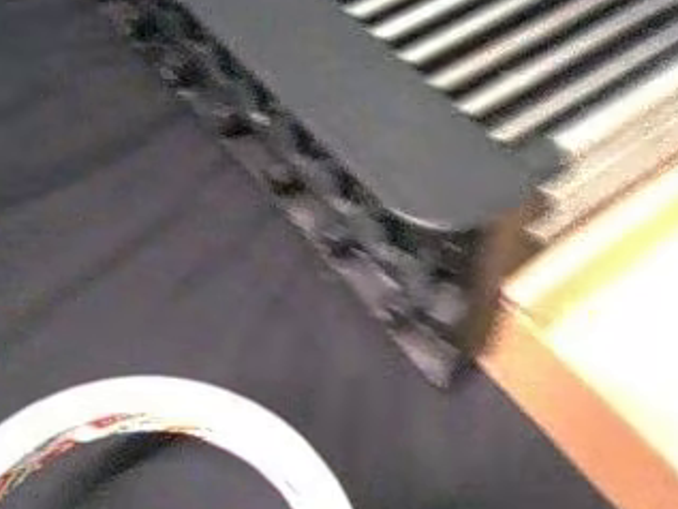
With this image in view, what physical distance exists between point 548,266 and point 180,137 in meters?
0.146

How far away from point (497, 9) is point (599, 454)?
0.178m

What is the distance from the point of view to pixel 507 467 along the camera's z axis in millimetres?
231

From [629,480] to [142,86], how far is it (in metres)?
0.219

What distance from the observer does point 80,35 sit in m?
0.337

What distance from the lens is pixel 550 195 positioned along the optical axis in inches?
8.07

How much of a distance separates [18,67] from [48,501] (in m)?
0.178

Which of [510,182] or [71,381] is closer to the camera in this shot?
[510,182]

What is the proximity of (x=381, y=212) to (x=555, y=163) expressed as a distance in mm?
78

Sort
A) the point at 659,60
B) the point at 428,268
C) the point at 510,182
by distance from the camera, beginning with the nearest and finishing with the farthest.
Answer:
the point at 510,182
the point at 428,268
the point at 659,60

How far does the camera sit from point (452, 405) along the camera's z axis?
242mm

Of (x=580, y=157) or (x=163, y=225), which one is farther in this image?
(x=163, y=225)

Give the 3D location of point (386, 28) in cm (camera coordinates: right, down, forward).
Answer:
(1.7, -8.3, 31.6)

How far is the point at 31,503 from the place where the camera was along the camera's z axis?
0.736 ft

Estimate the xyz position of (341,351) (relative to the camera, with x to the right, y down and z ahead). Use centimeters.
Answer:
(0.1, 2.9, 25.2)

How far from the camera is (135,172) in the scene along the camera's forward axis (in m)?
0.294

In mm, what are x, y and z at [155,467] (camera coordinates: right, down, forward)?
(-51, 59, 231)

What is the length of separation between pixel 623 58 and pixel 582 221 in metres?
0.107

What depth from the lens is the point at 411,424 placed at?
0.782 ft

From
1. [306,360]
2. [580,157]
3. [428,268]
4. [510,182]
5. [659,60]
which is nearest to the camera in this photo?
[510,182]

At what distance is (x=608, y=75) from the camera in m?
0.303

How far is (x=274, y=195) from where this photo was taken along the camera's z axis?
0.282m

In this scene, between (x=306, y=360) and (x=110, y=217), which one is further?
(x=110, y=217)
